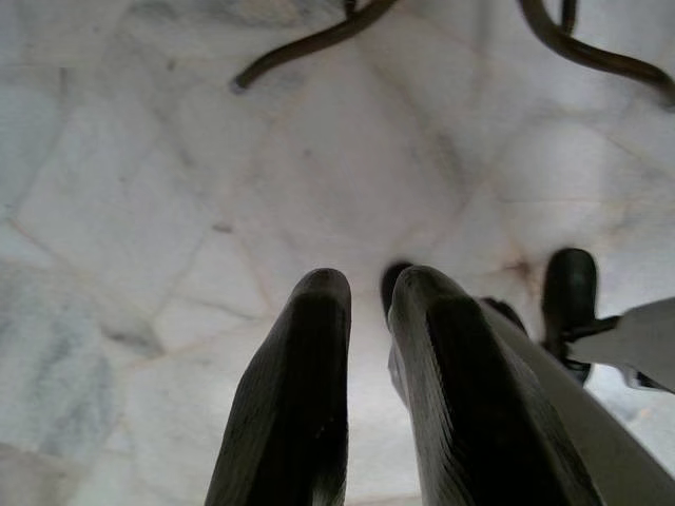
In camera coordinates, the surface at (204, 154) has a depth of 706mm.
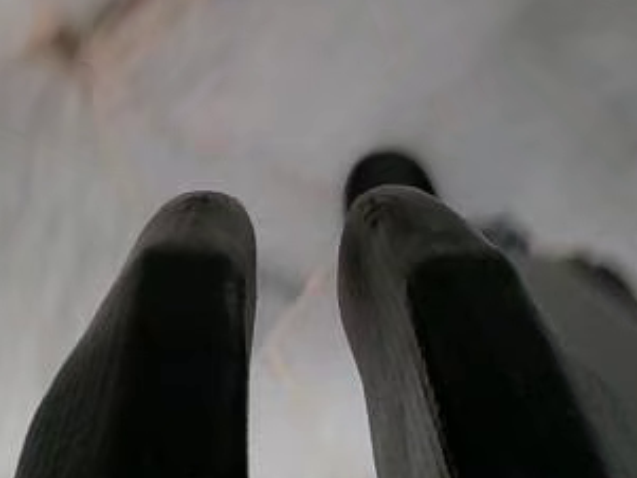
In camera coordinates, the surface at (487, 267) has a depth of 76mm.
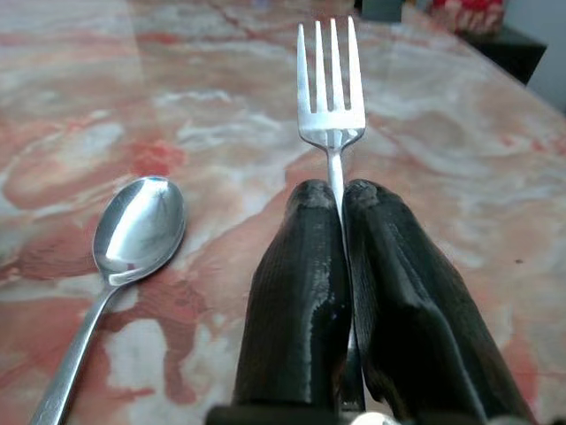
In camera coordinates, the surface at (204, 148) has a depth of 254mm.
